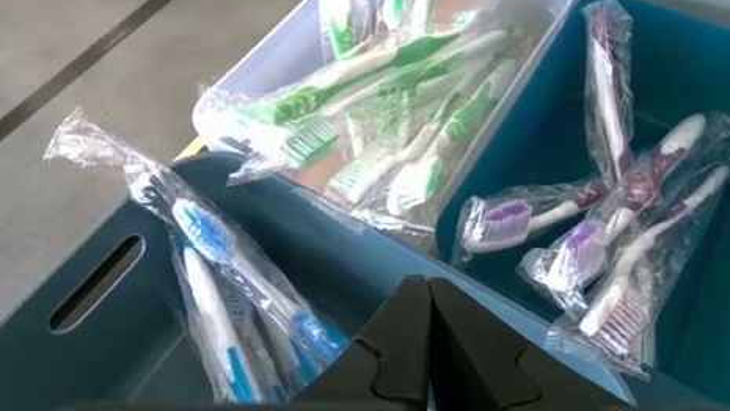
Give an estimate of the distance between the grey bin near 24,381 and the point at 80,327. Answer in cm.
3 centimetres.
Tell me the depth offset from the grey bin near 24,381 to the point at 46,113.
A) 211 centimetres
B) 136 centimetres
B) 136 centimetres
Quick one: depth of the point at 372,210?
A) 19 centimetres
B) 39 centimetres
A) 19 centimetres
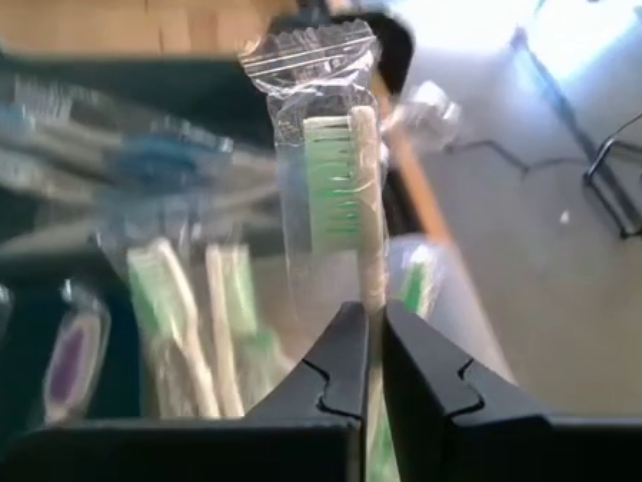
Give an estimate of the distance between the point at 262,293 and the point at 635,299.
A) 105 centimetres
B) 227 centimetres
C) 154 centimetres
C) 154 centimetres
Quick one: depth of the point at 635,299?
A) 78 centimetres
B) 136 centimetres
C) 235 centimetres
B) 136 centimetres
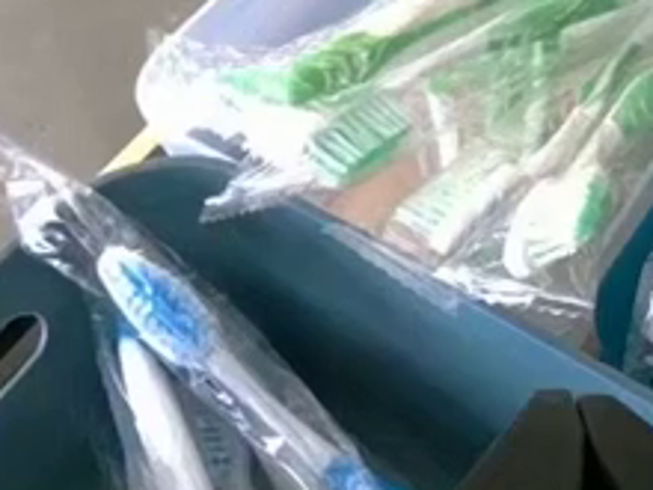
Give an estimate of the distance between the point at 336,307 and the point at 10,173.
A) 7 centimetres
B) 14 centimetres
A) 7 centimetres
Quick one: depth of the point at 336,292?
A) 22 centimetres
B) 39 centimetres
A) 22 centimetres
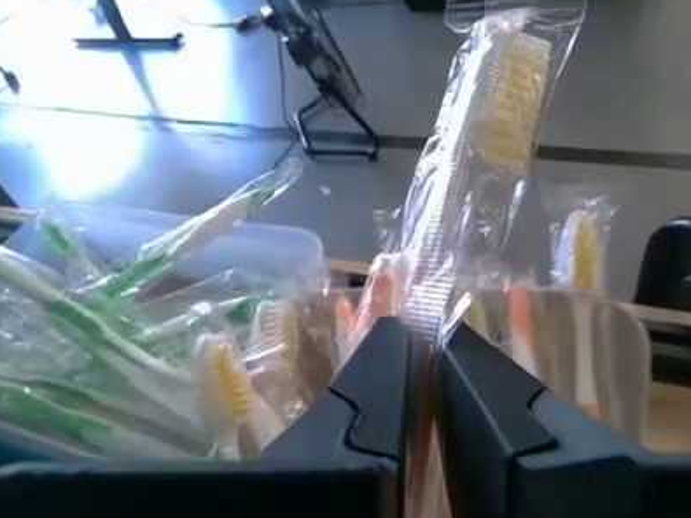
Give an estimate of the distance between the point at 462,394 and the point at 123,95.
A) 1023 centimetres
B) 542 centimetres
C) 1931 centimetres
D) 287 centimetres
D) 287 centimetres
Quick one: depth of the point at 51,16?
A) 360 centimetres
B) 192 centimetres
A) 360 centimetres
